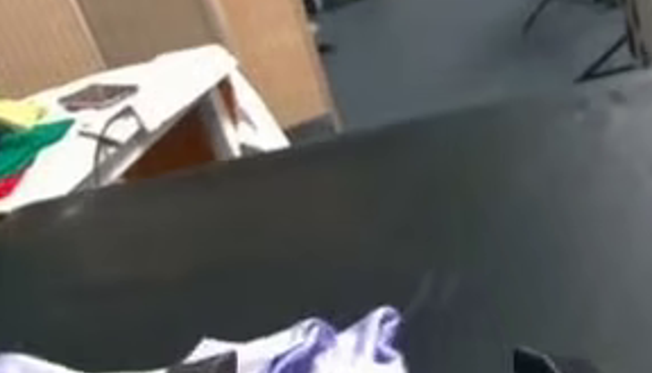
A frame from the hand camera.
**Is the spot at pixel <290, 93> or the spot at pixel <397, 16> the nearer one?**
Comparing the spot at pixel <290, 93> and the spot at pixel <397, 16>, the smaller distance from the camera belongs to the spot at pixel <290, 93>.

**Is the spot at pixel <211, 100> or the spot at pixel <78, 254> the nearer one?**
Comparing the spot at pixel <211, 100> and the spot at pixel <78, 254>, the smaller distance from the camera belongs to the spot at pixel <78, 254>.

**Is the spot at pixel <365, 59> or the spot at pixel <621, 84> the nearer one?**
Comparing the spot at pixel <365, 59> and the spot at pixel <621, 84>, the smaller distance from the camera belongs to the spot at pixel <621, 84>.

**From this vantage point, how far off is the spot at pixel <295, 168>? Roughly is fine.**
The depth of the spot at pixel <295, 168> is 0.7 metres.

